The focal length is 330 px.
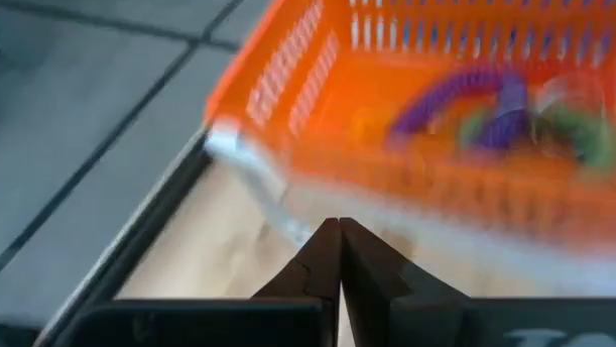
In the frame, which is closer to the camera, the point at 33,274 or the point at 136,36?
the point at 33,274

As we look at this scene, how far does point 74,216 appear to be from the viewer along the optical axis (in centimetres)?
145.0

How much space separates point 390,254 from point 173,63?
2.095 m

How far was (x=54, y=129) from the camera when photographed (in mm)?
1746

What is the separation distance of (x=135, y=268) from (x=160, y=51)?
1982 millimetres

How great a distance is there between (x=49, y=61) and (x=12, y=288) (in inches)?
61.85

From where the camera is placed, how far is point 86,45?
2173mm

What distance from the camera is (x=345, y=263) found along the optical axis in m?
0.087

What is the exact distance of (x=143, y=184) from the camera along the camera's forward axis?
147.8 centimetres

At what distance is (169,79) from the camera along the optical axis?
1859mm

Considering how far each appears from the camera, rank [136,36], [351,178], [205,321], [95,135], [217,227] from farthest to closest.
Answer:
[136,36] > [95,135] > [217,227] > [351,178] > [205,321]

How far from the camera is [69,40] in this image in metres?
2.252

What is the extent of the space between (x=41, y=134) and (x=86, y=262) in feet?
2.920

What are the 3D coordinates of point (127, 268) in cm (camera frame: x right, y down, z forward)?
(-16.7, 8.8, 30.2)

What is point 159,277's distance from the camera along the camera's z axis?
29.9 cm

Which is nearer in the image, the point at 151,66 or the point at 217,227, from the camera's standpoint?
the point at 217,227

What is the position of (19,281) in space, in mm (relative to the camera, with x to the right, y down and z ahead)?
(-1163, 437, 1316)

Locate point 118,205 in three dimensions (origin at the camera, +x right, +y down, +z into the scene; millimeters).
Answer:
(-833, 140, 1435)

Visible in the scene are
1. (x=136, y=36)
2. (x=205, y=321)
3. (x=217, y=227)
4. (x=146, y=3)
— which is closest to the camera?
(x=205, y=321)

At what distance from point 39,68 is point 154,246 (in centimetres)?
254.4

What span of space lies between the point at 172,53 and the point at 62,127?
71.7cm

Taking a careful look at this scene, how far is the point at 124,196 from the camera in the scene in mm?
1456

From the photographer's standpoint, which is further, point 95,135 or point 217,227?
point 95,135
